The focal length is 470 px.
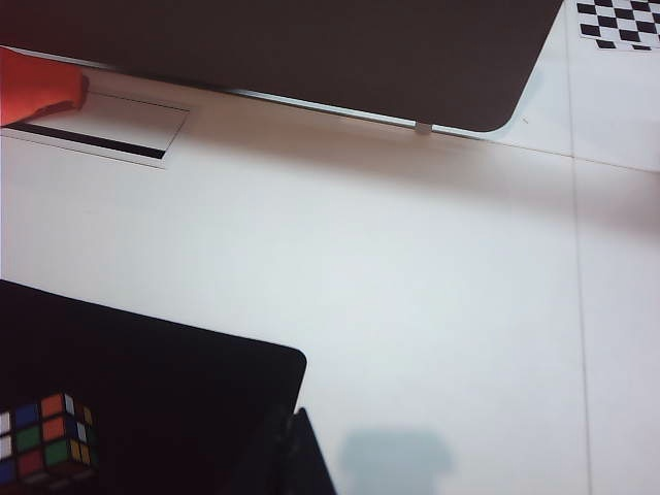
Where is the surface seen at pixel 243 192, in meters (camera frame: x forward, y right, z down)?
(0.577, -0.113, -0.066)

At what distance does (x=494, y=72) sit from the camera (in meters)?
0.53

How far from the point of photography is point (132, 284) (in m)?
0.50

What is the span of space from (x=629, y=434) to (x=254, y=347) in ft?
1.18

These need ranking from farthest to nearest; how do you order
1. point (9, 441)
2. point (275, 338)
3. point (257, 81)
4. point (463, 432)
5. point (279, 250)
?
point (257, 81), point (279, 250), point (275, 338), point (463, 432), point (9, 441)

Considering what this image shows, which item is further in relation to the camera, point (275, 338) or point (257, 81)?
point (257, 81)

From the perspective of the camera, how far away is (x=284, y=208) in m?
0.56

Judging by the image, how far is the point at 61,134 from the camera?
622 millimetres

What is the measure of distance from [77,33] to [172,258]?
35.9cm

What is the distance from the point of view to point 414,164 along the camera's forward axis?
611mm

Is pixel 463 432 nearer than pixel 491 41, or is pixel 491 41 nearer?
pixel 463 432

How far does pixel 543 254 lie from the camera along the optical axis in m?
0.54

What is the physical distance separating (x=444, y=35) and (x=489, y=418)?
0.39 m

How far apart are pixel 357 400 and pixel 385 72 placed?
1.231 feet

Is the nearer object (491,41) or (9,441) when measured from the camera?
(9,441)

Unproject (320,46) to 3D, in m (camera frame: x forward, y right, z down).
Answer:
(0.553, -0.019, -0.234)

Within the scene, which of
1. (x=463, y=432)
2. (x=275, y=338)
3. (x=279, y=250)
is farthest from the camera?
(x=279, y=250)

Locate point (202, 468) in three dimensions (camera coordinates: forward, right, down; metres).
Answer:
(0.403, -0.114, 0.191)

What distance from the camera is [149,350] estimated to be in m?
0.46

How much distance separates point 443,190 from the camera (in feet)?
1.93

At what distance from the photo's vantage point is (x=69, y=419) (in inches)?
14.70

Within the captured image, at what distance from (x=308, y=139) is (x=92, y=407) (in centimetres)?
39.9

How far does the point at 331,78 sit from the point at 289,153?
0.352ft
